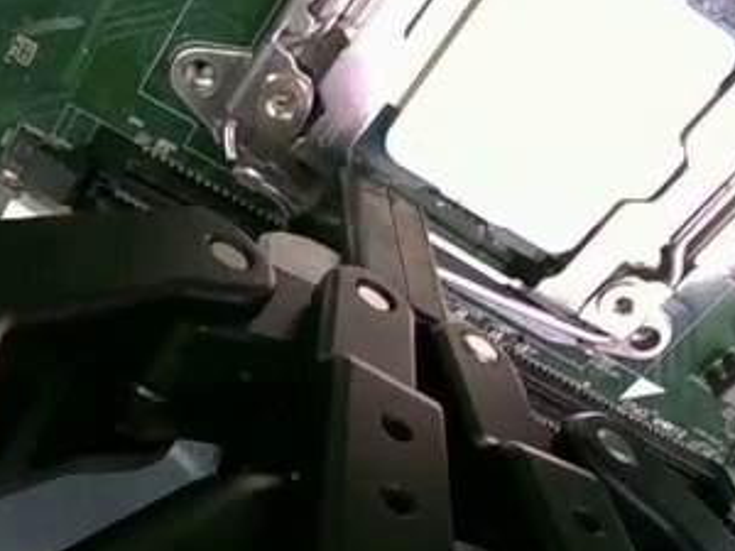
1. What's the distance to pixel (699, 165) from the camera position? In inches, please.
It's about 6.3 inches away.
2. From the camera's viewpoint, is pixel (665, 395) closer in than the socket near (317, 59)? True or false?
False
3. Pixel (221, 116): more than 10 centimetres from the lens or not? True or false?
True
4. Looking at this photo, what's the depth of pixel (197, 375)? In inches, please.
That's 4.3 inches.
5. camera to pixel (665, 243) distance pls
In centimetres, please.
It's 16.9 centimetres away.
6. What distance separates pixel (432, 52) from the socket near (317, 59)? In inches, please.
I'd say 0.7 inches.
